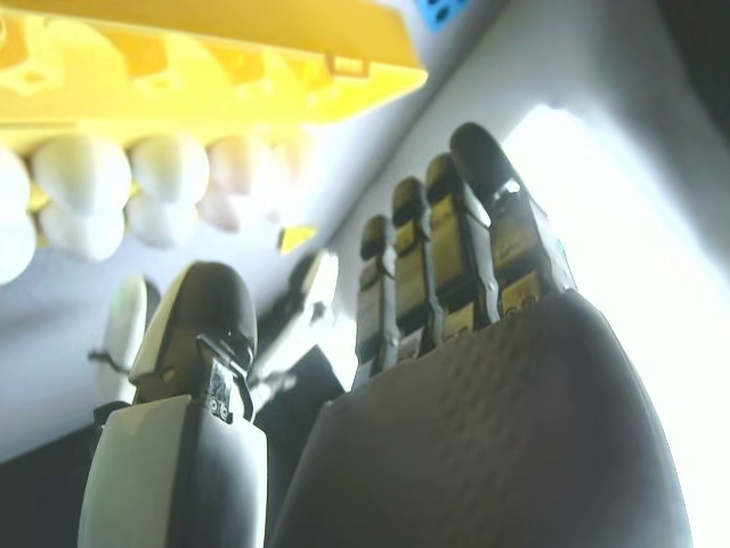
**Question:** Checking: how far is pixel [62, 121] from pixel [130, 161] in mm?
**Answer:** The real-world distance between pixel [62, 121] and pixel [130, 161] is approximately 34 mm.

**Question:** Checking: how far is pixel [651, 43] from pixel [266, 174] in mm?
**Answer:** The real-world distance between pixel [651, 43] and pixel [266, 174] is approximately 281 mm.

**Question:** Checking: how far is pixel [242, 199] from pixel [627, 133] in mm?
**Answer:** The real-world distance between pixel [242, 199] and pixel [627, 133] is approximately 265 mm.

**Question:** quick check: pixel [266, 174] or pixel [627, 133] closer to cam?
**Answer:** Depth-wise, of pixel [266, 174] and pixel [627, 133], the nearer is pixel [266, 174].

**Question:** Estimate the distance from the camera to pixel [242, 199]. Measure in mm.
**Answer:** The depth at pixel [242, 199] is 231 mm.

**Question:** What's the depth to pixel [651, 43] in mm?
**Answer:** Pixel [651, 43] lies at roughly 255 mm from the camera.

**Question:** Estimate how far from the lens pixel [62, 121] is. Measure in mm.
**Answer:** In this image, the depth of pixel [62, 121] is roughly 152 mm.

